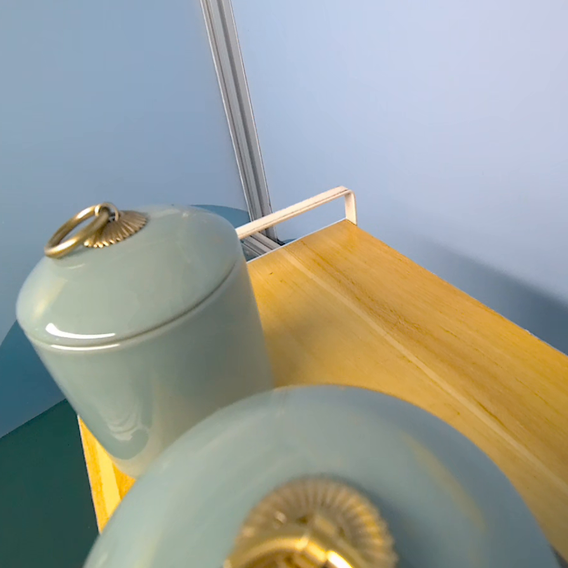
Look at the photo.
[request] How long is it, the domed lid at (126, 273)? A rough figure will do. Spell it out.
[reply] Seven centimetres.
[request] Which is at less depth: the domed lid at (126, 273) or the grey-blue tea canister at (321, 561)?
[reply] The grey-blue tea canister.
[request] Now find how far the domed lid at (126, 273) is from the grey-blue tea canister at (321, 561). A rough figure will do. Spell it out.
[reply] Ten centimetres.
